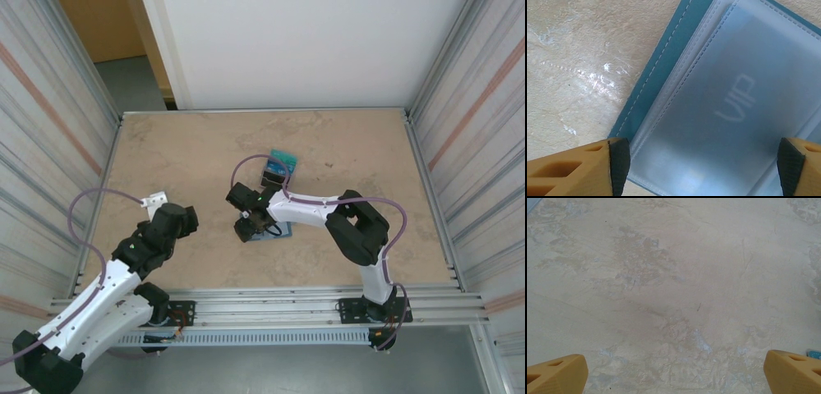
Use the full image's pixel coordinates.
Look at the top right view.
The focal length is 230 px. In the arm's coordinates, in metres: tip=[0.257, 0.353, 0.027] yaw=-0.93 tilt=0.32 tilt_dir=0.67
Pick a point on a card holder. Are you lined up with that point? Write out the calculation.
Card holder: pixel (663, 51)
Where the gripper would land: (703, 143)
Gap right in the image ≈ -0.017 m
Gap up in the image ≈ 0.040 m
Image right, in the arm's axes = (cos(yaw), sin(yaw)) = (cos(-0.93), sin(-0.93)) = (0.598, -0.802)
Image up, in the arm's axes = (-sin(yaw), cos(yaw)) = (0.802, 0.598)
Move = gap right × image right + gap up × image up = -0.017 × (0.598, -0.802) + 0.040 × (0.802, 0.598) = (0.022, 0.038) m
New position = tip + move = (0.257, 0.353) + (0.022, 0.038) = (0.279, 0.391) m
Distance to move = √(0.022² + 0.038²) = 0.044 m
Lined up (within 0.02 m)? 0.044 ≥ 0.02, so no
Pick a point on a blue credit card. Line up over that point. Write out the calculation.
Blue credit card: pixel (748, 114)
Where the gripper would land: (703, 143)
Gap right in the image ≈ 0.020 m
Gap up in the image ≈ 0.014 m
Image right, in the arm's axes = (cos(yaw), sin(yaw)) = (cos(-0.93), sin(-0.93)) = (0.598, -0.802)
Image up, in the arm's axes = (-sin(yaw), cos(yaw)) = (0.802, 0.598)
Move = gap right × image right + gap up × image up = 0.020 × (0.598, -0.802) + 0.014 × (0.802, 0.598) = (0.023, -0.008) m
New position = tip + move = (0.257, 0.353) + (0.023, -0.008) = (0.280, 0.345) m
Distance to move = √(0.023² + (-0.008)²) = 0.024 m
Lined up to begin with (within 0.02 m)? 0.024 ≥ 0.02, so no
